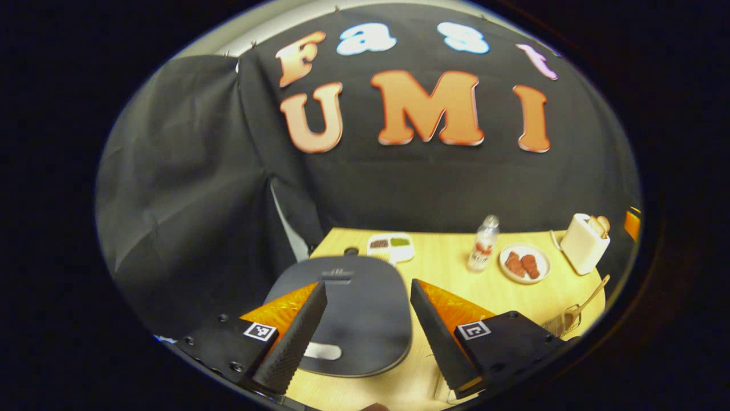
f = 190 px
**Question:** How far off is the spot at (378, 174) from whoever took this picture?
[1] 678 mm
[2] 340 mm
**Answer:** 1

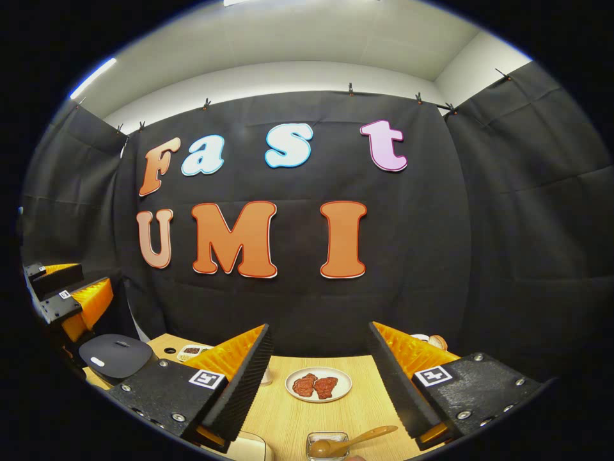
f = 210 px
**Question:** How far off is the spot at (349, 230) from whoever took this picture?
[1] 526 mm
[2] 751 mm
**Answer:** 2

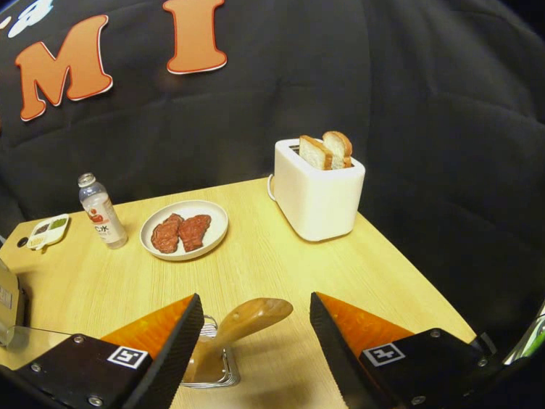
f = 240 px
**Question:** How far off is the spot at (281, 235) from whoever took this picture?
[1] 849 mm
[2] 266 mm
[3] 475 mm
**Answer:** 3

